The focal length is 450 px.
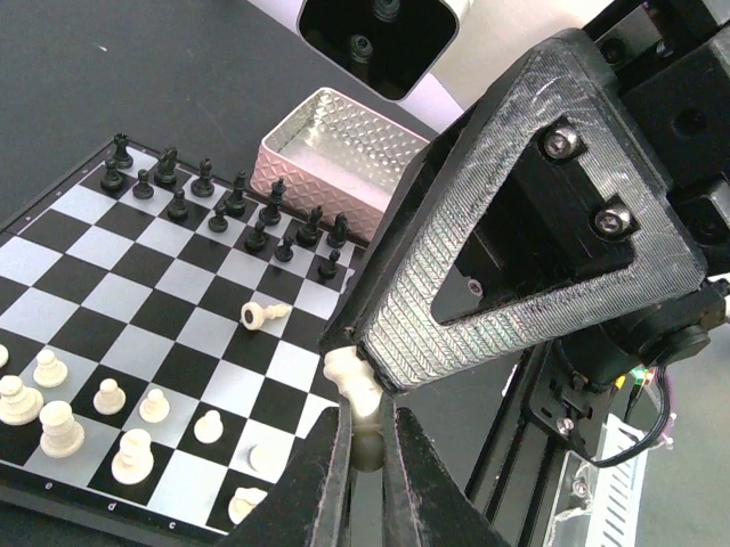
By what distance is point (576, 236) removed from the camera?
0.109 m

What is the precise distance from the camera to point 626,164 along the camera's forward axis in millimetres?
97

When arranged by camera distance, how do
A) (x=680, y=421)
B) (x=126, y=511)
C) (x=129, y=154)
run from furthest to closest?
(x=680, y=421) > (x=129, y=154) > (x=126, y=511)

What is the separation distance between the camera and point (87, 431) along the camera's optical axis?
0.786ft

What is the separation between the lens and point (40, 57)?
1.451 ft

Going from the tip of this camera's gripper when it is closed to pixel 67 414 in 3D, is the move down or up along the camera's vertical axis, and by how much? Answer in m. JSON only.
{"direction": "down", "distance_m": 0.032}

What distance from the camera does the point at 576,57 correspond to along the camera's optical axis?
9.6 cm

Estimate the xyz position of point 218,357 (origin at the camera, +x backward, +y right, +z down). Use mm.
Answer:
(-295, -98, 54)

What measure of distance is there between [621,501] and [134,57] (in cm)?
59.9

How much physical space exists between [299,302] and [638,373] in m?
0.367

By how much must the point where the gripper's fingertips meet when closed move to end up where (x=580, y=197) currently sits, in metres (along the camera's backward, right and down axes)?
(-0.006, 0.048, -0.051)

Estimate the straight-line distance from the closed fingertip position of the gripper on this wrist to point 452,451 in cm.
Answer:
26.7

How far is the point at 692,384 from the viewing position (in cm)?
50.4

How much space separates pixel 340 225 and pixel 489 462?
227mm

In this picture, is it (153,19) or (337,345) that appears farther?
(153,19)

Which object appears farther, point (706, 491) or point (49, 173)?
point (49, 173)

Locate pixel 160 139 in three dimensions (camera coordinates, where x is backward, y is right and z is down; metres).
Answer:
(-0.431, -0.201, -0.133)

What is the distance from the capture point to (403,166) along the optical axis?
55.3 cm

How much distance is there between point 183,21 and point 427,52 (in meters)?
0.604

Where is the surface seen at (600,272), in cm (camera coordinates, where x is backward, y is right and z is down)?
(-10.1, 5.3, -0.1)

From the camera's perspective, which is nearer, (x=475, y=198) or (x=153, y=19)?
(x=475, y=198)

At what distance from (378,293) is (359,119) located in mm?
485

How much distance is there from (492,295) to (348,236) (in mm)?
290

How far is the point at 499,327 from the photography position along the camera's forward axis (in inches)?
3.62

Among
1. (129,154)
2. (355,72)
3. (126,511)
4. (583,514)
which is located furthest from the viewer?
(129,154)

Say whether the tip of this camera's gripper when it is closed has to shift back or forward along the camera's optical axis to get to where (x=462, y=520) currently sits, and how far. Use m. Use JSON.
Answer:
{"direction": "back", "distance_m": 0.040}

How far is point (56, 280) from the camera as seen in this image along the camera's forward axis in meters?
0.286
